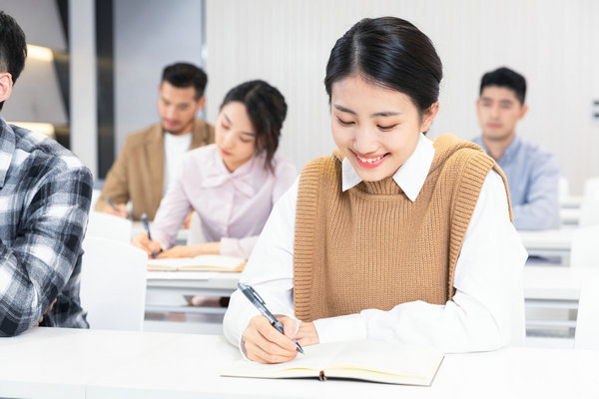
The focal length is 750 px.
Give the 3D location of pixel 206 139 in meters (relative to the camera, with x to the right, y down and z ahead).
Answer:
(-0.49, -0.32, 3.95)

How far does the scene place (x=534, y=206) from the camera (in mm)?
3512

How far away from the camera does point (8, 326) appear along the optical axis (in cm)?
140

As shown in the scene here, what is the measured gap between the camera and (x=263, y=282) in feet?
5.05

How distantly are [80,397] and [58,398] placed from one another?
0.03 m

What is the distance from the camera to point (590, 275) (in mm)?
2182

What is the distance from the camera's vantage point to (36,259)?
1.45 metres

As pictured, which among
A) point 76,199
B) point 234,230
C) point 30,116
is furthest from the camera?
point 30,116

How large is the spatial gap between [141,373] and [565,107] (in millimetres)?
5323

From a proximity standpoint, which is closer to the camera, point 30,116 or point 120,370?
point 120,370

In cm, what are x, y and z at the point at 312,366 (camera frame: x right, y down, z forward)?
(2, 26, 116)

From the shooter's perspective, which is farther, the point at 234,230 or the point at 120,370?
the point at 234,230

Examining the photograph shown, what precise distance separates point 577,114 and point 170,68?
3446mm

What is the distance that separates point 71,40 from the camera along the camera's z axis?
6.09 m

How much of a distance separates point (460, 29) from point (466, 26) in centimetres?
5

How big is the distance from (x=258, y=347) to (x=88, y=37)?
210 inches

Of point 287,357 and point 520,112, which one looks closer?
point 287,357

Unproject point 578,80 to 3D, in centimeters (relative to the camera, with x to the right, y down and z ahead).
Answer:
(218, -93, 584)

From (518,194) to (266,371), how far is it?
2939 millimetres

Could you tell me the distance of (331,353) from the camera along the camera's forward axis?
1244 millimetres

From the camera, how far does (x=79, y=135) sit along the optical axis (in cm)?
617

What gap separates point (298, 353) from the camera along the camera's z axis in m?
1.29

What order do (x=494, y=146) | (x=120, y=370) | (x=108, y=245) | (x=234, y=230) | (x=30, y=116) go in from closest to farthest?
(x=120, y=370) < (x=108, y=245) < (x=234, y=230) < (x=494, y=146) < (x=30, y=116)
